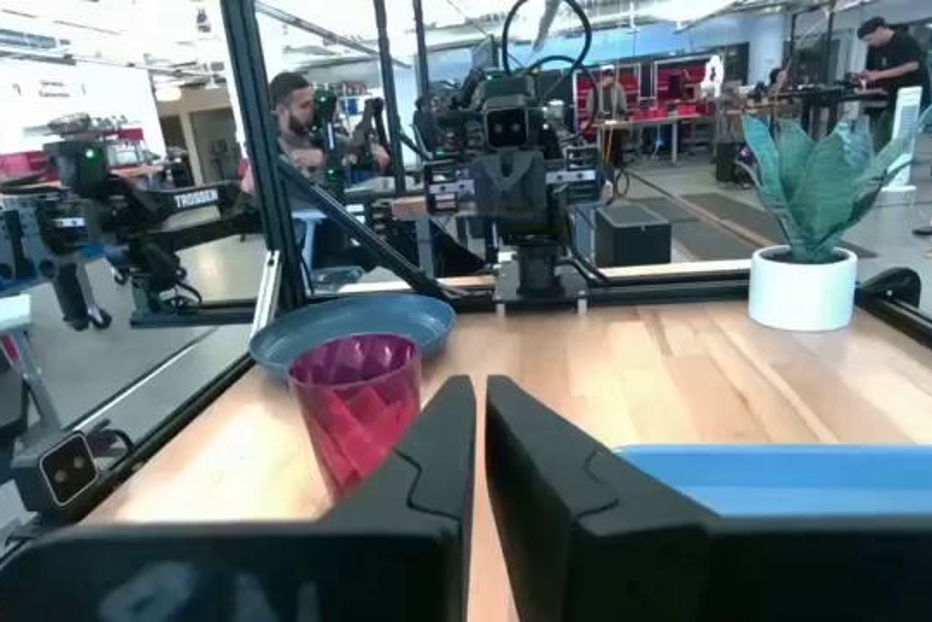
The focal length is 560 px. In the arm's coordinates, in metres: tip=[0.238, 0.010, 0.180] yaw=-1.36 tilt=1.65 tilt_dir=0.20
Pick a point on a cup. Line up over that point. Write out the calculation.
Cup: pixel (356, 398)
Going straight down, the gripper lands: below the picture
Offset right in the picture ≈ -0.061 m
Offset up in the picture ≈ 0.200 m
Picture right, in the arm's axes = (cos(yaw), sin(yaw)) = (cos(-1.36), sin(-1.36)) = (0.209, -0.978)
Picture up, in the arm's axes = (-sin(yaw), cos(yaw)) = (0.978, 0.209)
Move = offset right × picture right + offset up × picture up = -0.061 × (0.209, -0.978) + 0.200 × (0.978, 0.209) = (0.183, 0.101) m
Goal = tip + move = (0.238, 0.010) + (0.183, 0.101) = (0.421, 0.111) m
Distance to move = √(0.183² + 0.101²) = 0.209 m
Lined up before moving (within 0.02 m)? 0.209 ≥ 0.02, so no
